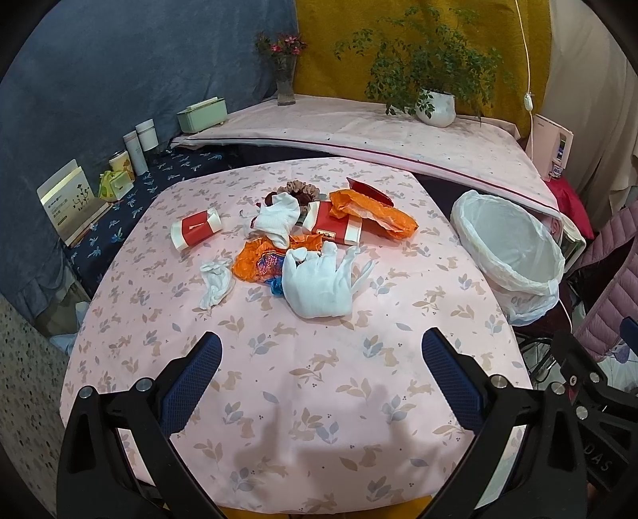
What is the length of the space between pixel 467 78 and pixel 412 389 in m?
0.900

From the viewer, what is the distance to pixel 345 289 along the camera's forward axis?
264 millimetres

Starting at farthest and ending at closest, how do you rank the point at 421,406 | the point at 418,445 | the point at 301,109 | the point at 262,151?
the point at 301,109
the point at 262,151
the point at 421,406
the point at 418,445

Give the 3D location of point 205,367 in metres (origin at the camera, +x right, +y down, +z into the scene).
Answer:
(-0.049, 0.046, 0.090)

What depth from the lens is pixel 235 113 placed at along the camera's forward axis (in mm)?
978

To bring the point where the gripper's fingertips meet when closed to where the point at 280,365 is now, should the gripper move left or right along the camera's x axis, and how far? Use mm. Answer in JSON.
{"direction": "left", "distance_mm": 41}

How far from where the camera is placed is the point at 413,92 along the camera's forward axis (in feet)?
2.291

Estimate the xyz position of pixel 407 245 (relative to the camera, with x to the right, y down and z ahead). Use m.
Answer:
(0.133, -0.021, 0.356)

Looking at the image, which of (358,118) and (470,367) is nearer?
(470,367)

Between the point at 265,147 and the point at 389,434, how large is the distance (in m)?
0.794

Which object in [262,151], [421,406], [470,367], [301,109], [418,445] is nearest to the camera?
[470,367]

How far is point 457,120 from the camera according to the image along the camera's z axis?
2.769 feet

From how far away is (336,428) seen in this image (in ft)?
0.626

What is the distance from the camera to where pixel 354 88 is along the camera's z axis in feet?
3.378

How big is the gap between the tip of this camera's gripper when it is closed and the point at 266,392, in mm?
145

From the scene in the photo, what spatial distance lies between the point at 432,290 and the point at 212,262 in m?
0.320

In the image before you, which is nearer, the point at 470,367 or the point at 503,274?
the point at 470,367

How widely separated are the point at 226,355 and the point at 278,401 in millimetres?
81

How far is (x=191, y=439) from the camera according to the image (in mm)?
177

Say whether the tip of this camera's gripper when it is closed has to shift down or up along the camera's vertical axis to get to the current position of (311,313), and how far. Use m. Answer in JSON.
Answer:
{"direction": "down", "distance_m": 0.026}

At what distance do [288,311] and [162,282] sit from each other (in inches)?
8.64

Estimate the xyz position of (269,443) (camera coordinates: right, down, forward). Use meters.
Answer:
(-0.048, 0.175, 0.182)

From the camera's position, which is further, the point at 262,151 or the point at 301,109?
the point at 301,109

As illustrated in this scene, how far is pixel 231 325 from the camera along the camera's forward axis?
10.95 inches

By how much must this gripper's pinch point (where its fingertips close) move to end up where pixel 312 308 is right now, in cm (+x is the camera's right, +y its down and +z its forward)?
(-0.8, 1.8, 13.4)

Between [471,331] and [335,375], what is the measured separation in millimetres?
171

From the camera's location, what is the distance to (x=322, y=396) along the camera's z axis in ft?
0.706
